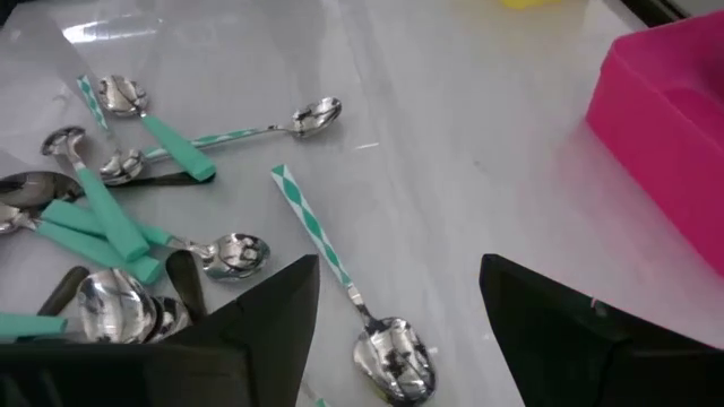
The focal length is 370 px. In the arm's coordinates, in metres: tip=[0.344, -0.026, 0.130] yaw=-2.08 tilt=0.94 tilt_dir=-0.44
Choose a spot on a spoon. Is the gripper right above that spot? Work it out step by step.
Spoon: pixel (393, 362)
Spot straight below the gripper: (402, 351)
Gap right in the picture ≈ -0.006 m
Gap up in the picture ≈ -0.007 m
Picture right, in the arm's axes = (cos(yaw), sin(yaw)) = (cos(-2.08), sin(-2.08)) = (-0.487, -0.873)
Picture up, in the arm's axes = (-sin(yaw), cos(yaw)) = (0.873, -0.487)
Move = gap right × picture right + gap up × picture up = -0.006 × (-0.487, -0.873) + (-0.007) × (0.873, -0.487) = (-0.003, 0.009) m
Goal = tip + move = (0.344, -0.026) + (-0.003, 0.009) = (0.341, -0.017) m
Length of the move = √((-0.003)² + 0.009²) = 0.009 m
Lined up (within 0.02 m)? 0.009 < 0.02, so yes
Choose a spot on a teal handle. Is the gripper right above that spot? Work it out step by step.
Teal handle: pixel (125, 236)
Spot straight below the gripper: (402, 351)
Gap right in the picture ≈ -0.192 m
Gap up in the picture ≈ 0.078 m
Picture right, in the arm's axes = (cos(yaw), sin(yaw)) = (cos(-2.08), sin(-2.08)) = (-0.487, -0.873)
Picture up, in the arm's axes = (-sin(yaw), cos(yaw)) = (0.873, -0.487)
Move = gap right × picture right + gap up × picture up = -0.192 × (-0.487, -0.873) + 0.078 × (0.873, -0.487) = (0.162, 0.130) m
Goal = tip + move = (0.344, -0.026) + (0.162, 0.130) = (0.506, 0.104) m
Length of the move = √(0.162² + 0.130²) = 0.208 m
Lined up (within 0.02 m)? 0.208 ≥ 0.02, so no
